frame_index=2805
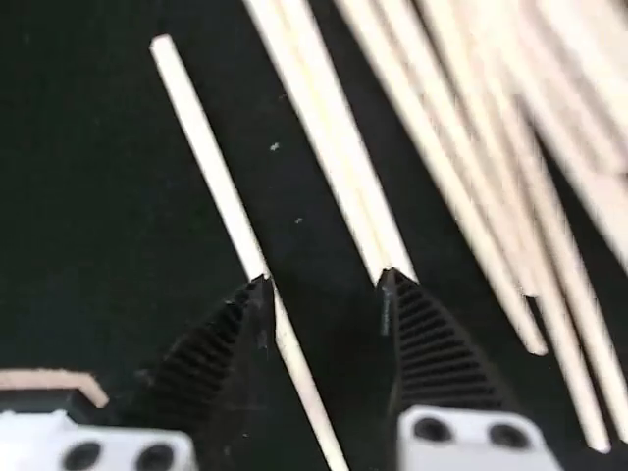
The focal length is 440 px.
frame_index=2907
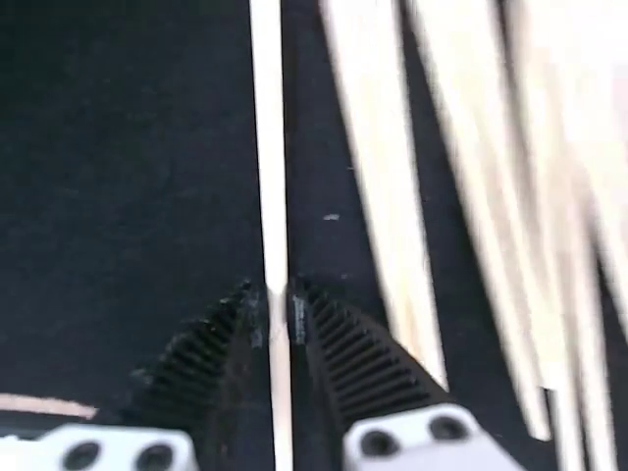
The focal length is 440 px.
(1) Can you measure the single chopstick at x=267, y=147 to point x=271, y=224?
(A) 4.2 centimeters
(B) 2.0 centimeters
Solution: (B) 2.0 centimeters
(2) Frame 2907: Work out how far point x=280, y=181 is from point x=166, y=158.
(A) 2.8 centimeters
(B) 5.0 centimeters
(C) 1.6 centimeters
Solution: (A) 2.8 centimeters
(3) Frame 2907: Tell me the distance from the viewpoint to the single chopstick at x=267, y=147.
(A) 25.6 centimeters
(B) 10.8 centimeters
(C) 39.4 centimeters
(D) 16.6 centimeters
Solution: (B) 10.8 centimeters
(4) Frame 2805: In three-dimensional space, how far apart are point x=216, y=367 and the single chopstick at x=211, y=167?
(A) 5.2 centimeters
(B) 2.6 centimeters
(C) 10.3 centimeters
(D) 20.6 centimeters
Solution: (A) 5.2 centimeters
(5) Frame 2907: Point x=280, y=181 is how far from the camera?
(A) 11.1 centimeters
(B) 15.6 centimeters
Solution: (A) 11.1 centimeters
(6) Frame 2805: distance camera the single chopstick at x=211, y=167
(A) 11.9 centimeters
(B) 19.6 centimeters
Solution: (A) 11.9 centimeters
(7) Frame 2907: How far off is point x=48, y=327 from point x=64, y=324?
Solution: 0.5 centimeters
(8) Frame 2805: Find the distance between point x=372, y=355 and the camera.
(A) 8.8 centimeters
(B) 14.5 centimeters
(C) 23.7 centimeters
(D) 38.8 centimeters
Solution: (B) 14.5 centimeters
